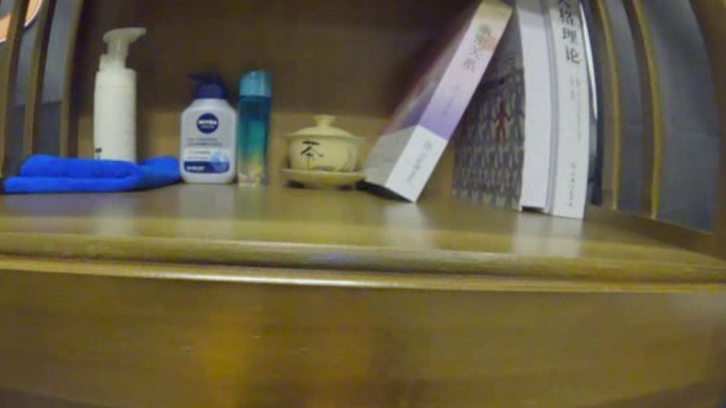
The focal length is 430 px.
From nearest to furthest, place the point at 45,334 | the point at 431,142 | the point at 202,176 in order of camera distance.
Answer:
1. the point at 45,334
2. the point at 431,142
3. the point at 202,176

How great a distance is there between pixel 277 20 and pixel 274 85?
0.108 m

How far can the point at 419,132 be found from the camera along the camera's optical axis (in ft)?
1.170

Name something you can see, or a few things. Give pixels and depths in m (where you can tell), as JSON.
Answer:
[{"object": "folded blue cloth", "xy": [91, 173], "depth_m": 0.315}, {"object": "white pump bottle", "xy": [116, 97], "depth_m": 0.404}, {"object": "small lidded cup", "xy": [323, 149], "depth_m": 0.439}, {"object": "white lotion bottle", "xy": [209, 133], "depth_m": 0.447}, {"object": "wooden countertop", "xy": [287, 234]}]

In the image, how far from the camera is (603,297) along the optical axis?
13.0cm

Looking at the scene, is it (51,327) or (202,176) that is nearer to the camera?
(51,327)

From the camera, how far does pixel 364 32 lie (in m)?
0.532

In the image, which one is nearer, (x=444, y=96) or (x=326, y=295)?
(x=326, y=295)

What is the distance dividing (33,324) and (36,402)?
0.119ft

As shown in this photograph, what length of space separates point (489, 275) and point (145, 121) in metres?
0.508

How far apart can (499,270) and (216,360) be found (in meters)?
0.091

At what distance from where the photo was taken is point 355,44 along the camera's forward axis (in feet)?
1.747

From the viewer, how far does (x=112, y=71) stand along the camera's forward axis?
15.62 inches

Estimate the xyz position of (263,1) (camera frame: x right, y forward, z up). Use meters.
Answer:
(-0.113, 0.505, 0.318)

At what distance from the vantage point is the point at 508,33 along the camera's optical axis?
370 mm

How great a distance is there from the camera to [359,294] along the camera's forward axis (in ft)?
0.373

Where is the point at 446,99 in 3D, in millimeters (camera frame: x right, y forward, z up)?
(75, 358, 105)

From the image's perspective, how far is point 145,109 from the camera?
495 mm
